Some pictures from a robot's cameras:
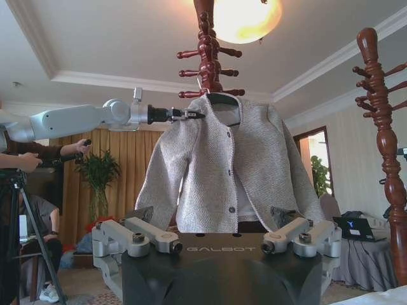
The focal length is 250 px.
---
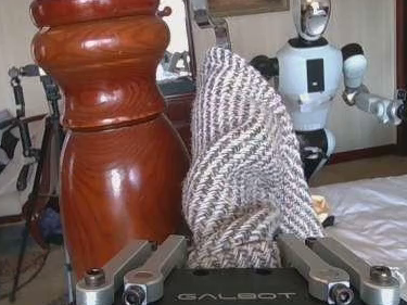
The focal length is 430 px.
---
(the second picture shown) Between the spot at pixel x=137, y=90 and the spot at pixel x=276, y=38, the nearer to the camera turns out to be the spot at pixel x=137, y=90.
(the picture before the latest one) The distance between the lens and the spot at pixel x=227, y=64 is 3.26 m.
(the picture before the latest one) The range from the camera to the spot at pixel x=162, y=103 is 4.24 m.
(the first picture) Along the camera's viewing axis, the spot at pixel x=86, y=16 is 2.32 m out.
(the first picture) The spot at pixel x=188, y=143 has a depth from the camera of 0.80 m.
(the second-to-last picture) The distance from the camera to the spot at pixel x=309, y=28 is 2.59 m.
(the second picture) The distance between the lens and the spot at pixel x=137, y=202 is 0.22 m.
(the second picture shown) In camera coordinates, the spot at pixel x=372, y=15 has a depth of 3.67 m.
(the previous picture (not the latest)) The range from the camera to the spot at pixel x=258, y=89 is 4.11 m.
